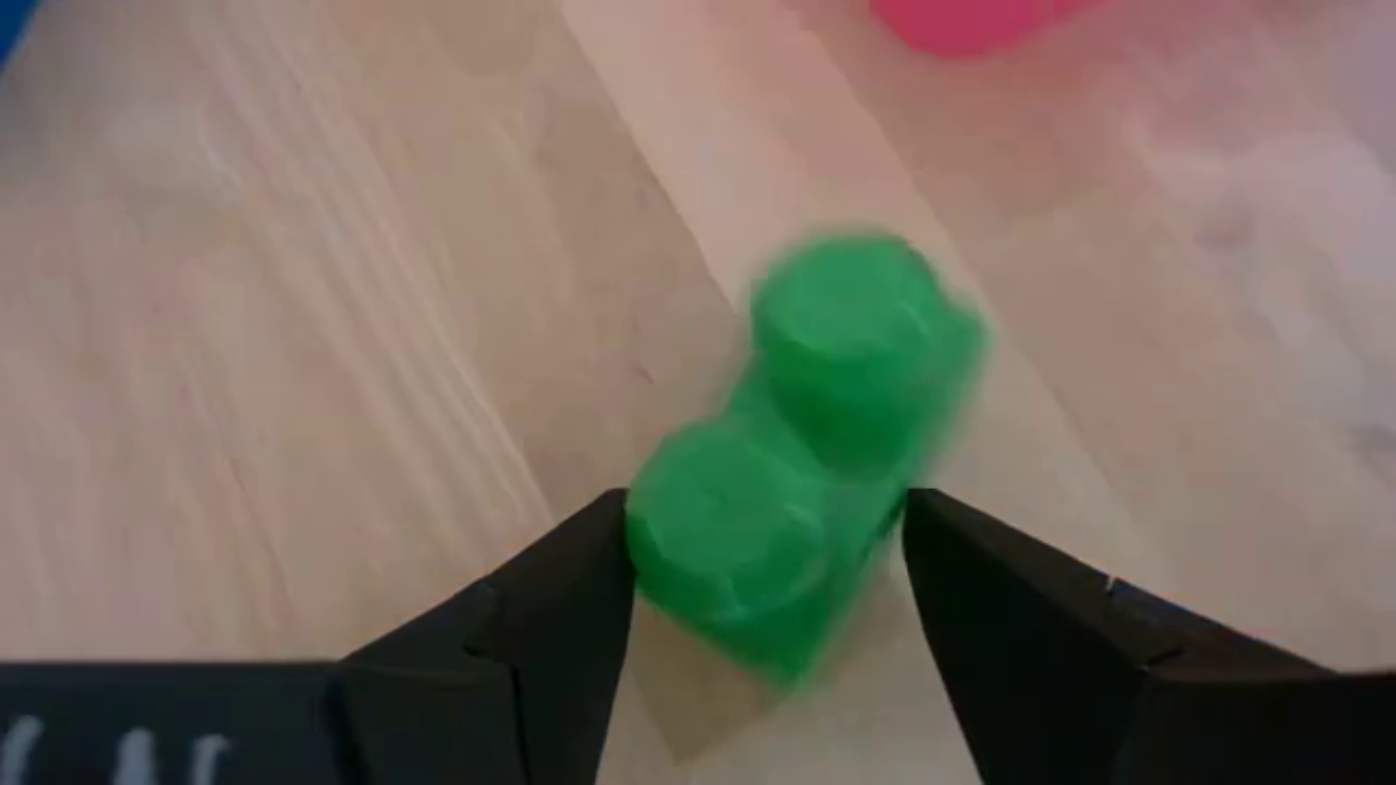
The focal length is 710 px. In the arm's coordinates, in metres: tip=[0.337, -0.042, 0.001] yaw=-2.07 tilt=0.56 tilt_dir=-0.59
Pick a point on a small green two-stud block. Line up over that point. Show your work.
Small green two-stud block: pixel (797, 480)
Where the gripper would land: (768, 517)
Gap right in the image ~ 0.000 m
Gap up in the image ~ 0.004 m
Image right, in the arm's axes = (cos(yaw), sin(yaw)) = (cos(-2.07), sin(-2.07)) = (-0.479, -0.878)
Image up, in the arm's axes = (-sin(yaw), cos(yaw)) = (0.878, -0.479)
Move = gap right * image right + gap up * image up = 0.000 * (-0.479, -0.878) + 0.004 * (0.878, -0.479) = (0.004, -0.002) m
New position = tip + move = (0.337, -0.042) + (0.004, -0.002) = (0.341, -0.044) m
Distance to move = sqrt(0.004**2 + (-0.002)**2) = 0.004 m
Lined up before the move (within 0.02 m)? 0.004 < 0.02, so yes
